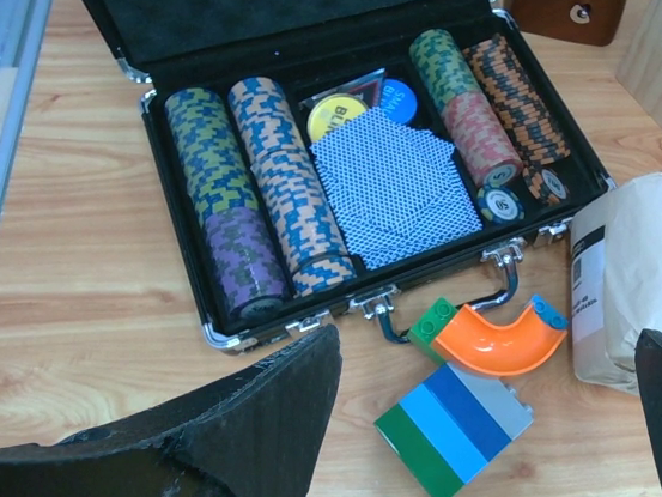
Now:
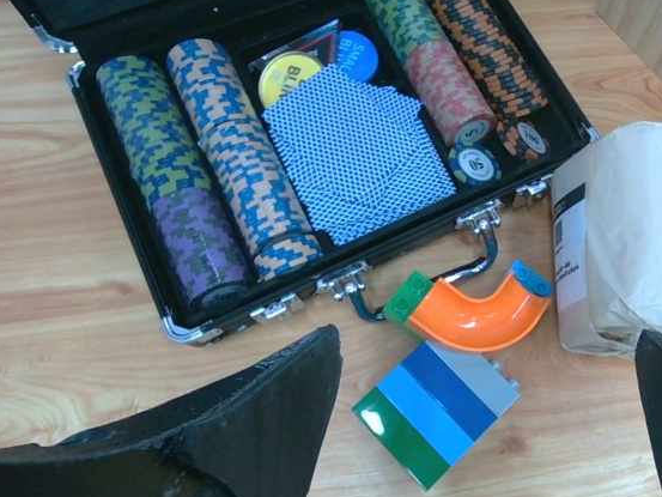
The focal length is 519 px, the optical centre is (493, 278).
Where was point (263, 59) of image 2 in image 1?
[313, 99]
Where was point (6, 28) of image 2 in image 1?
[86, 58]
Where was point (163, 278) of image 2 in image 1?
[206, 287]
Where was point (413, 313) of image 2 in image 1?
[438, 335]
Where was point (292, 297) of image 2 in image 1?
[326, 313]
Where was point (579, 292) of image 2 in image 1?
[596, 324]
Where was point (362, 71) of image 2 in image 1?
[402, 115]
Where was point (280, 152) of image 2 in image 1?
[324, 181]
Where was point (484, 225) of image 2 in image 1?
[507, 260]
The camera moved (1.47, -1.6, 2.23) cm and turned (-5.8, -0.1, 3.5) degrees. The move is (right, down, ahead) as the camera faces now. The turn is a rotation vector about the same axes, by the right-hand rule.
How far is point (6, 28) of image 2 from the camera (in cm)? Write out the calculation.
Same point in image 1: (86, 58)
Lens distortion: small
Corrected for the turn = (86, 58) rotated by (5.8, 0.1, -3.5) degrees = (53, 21)
Parallax in x = 53 - 6 = 47 px
Pixels from centre = 53 - 493 = -440 px
Depth = (focal length × move right - pixels from centre × move ahead) / parallax = (519 × 1.47 - (-440) × 2.23) / 47 = (762.93 - (-981.2)) / 47 = 1744.13 / 47 = 37.1 cm
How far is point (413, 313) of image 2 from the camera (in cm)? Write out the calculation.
Same point in image 1: (438, 335)
Lens distortion: small
Corrected for the turn = (438, 335) rotated by (5.8, 0.1, -3.5) degrees = (441, 285)
Parallax in x = 441 - 413 = 28 px
Pixels from centre = 441 - 493 = -52 px
Depth = (focal length × move right - pixels from centre × move ahead) / parallax = (519 × 1.47 - (-52) × 2.23) / 28 = (762.93 - (-115.96)) / 28 = 878.89 / 28 = 31.4 cm
